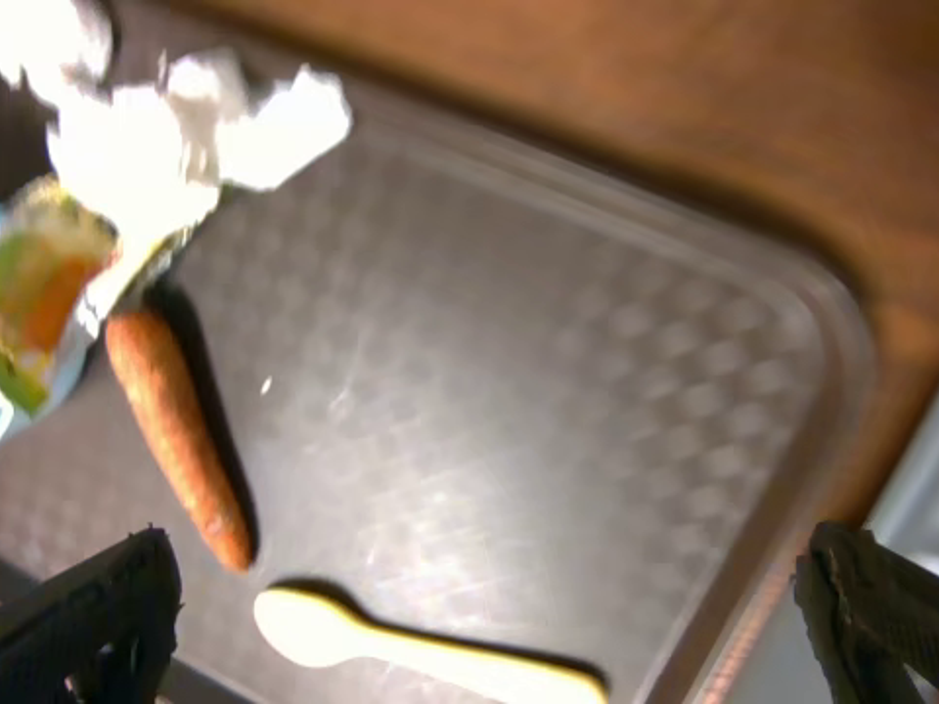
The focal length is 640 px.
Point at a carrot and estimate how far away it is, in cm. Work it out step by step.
Position in the image: (145, 358)
Endpoints: (128, 313), (230, 567)
Size in the image = √((230 − 128)² + (567 − 313)²) = 274 px
Physical size ≈ 11.9 cm
Distance = focal length × physical size ÷ size in the image = 640 × 11.9 ÷ 274 = 27.8 cm
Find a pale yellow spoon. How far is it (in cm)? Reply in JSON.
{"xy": [315, 632], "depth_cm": 28.4}
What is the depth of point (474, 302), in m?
0.249
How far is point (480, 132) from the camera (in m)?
0.234
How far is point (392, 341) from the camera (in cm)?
25.9
